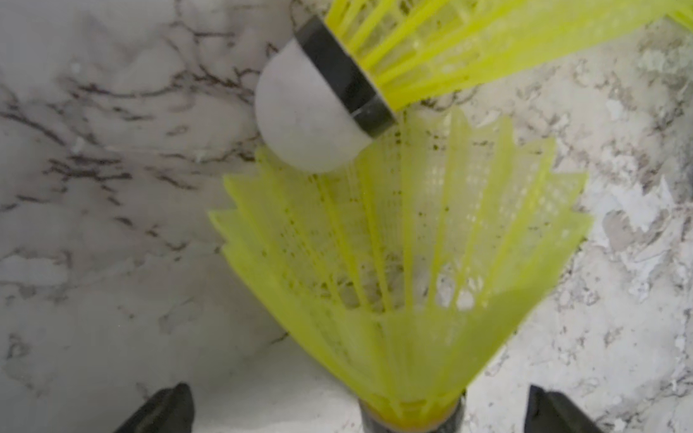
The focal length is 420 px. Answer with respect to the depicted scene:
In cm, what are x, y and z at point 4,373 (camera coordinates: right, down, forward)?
(-7.2, 3.0, 9.5)

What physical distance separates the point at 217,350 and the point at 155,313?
0.66 inches

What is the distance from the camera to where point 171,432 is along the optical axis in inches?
3.73

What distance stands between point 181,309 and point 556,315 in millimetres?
111

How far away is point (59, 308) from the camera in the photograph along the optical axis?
0.310ft

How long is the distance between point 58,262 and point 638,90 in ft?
0.532

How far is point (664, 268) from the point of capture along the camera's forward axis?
5.83 inches

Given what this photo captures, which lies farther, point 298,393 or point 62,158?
point 298,393

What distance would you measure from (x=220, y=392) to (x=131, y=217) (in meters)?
0.045

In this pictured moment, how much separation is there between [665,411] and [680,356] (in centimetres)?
2.0

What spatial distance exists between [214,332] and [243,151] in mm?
41

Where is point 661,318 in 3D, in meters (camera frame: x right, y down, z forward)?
(0.112, 0.033, 0.153)

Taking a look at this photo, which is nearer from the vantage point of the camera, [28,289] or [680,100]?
[28,289]

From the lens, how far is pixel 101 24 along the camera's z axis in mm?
84

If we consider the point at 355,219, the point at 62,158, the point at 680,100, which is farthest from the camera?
the point at 680,100

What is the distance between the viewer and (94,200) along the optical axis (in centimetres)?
9.1

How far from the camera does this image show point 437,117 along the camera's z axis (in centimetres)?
10.9

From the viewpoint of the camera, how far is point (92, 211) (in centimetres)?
9.2

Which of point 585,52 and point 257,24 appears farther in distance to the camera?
point 585,52

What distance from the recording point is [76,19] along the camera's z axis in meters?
0.082

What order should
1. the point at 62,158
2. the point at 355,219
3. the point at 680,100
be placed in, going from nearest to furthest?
the point at 62,158 → the point at 355,219 → the point at 680,100

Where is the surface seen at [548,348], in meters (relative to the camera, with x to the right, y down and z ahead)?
(0.064, 0.038, 0.139)

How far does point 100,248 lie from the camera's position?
0.094 meters
